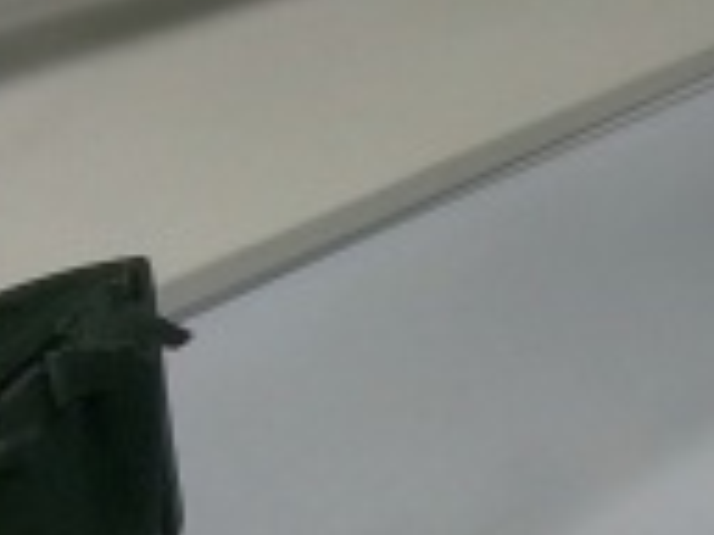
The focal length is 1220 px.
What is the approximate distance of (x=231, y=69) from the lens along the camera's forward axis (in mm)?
302

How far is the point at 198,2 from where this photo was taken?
0.321 meters

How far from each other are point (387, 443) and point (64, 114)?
0.110 meters

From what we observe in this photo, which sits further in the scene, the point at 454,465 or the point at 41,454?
the point at 454,465

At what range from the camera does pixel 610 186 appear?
287 millimetres

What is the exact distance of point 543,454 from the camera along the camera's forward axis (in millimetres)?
234

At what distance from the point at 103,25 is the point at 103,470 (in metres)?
0.247

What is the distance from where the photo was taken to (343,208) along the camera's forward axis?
10.58 inches

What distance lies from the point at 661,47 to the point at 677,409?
0.359ft

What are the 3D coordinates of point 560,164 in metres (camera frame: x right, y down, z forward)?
(0.050, -0.025, 0.293)

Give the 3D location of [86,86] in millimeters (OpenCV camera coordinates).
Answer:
(-59, -41, 299)

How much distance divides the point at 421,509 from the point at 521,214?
8.3 cm

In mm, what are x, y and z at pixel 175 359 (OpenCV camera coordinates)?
(-34, 18, 256)

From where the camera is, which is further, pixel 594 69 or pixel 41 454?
pixel 594 69

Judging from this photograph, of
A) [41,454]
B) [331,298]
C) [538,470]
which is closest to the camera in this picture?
[41,454]

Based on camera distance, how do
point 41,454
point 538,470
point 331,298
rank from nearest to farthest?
point 41,454 < point 538,470 < point 331,298

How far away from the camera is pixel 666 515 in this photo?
22.1 centimetres

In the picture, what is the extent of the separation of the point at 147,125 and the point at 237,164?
2.4cm

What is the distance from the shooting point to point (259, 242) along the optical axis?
0.262 m

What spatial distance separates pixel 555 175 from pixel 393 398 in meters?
0.077

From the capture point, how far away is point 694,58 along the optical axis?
0.995ft

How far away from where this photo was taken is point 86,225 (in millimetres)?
266
